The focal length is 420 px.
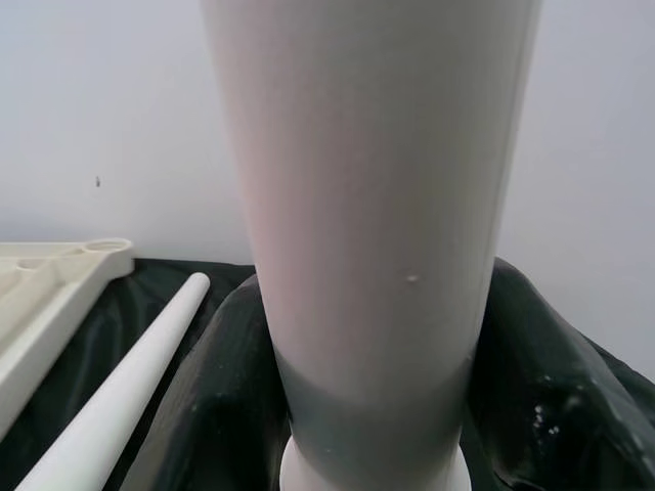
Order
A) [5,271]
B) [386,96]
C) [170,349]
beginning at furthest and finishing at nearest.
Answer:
[5,271]
[170,349]
[386,96]

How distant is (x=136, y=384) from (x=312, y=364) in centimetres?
26.5

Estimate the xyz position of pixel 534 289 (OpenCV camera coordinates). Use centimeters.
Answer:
(3.3, 0.8, 6.8)

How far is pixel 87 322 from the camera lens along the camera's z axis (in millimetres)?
401

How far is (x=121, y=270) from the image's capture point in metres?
0.470

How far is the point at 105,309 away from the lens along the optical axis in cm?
42.9

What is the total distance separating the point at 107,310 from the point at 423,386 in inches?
17.49

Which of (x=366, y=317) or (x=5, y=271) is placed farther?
(x=5, y=271)

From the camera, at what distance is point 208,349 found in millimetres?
60

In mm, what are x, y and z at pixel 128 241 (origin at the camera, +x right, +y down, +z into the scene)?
(-243, 2, 496)

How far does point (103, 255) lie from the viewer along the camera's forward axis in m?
0.449

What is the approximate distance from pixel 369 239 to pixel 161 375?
304 millimetres

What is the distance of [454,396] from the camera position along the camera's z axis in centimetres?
6.6

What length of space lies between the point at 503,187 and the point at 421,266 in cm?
1.7

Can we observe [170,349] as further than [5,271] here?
No

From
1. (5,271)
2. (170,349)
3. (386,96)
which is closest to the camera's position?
(386,96)

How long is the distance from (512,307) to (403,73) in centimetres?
3.8

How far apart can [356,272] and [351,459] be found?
1.40 inches

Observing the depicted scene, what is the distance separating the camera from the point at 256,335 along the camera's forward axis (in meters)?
0.062

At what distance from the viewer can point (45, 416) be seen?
11.17 inches

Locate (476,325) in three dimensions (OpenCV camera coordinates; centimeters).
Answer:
(2.2, 1.3, 6.2)

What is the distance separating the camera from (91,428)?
239mm
